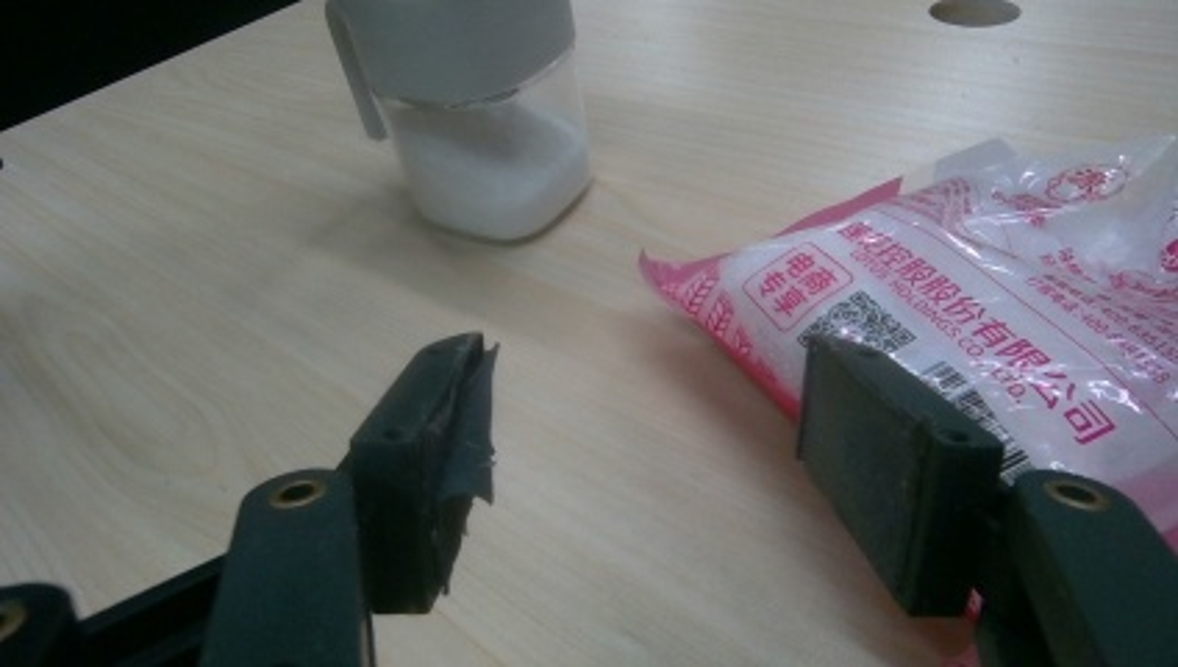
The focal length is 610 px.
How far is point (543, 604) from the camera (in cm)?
16.0
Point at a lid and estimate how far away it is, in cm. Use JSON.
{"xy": [448, 51], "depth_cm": 20.3}
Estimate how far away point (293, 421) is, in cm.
21.5
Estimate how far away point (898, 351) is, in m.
0.143
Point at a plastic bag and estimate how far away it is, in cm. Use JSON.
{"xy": [996, 273], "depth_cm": 14.7}
